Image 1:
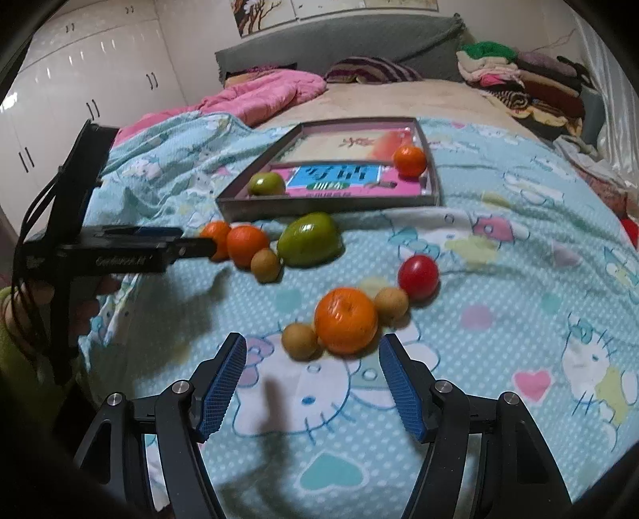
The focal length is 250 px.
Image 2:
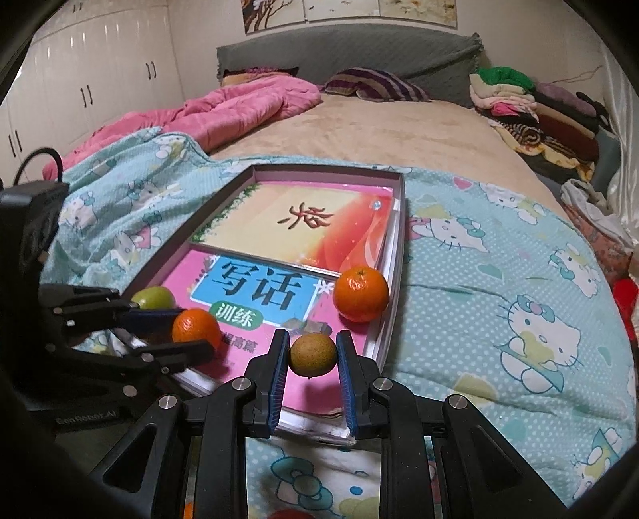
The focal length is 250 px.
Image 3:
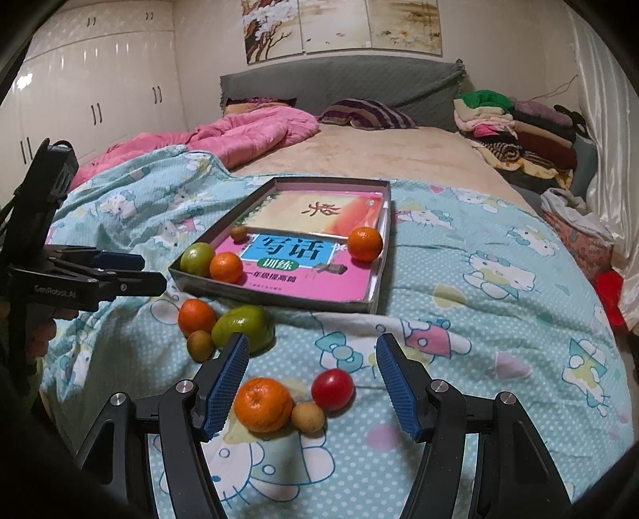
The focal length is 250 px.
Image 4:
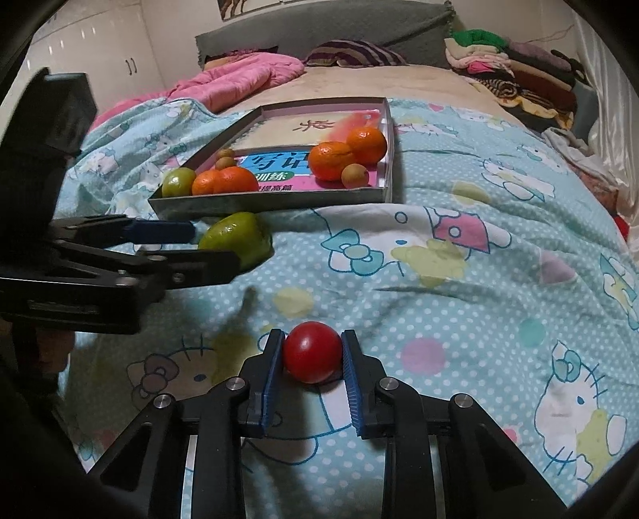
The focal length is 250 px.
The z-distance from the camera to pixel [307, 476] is 8 cm.
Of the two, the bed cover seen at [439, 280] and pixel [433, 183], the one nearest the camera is the bed cover seen at [439, 280].
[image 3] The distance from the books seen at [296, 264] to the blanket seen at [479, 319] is 21 cm.
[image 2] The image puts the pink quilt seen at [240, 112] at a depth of 62 cm.
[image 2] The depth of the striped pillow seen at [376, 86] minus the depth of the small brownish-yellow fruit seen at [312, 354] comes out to 91 cm.
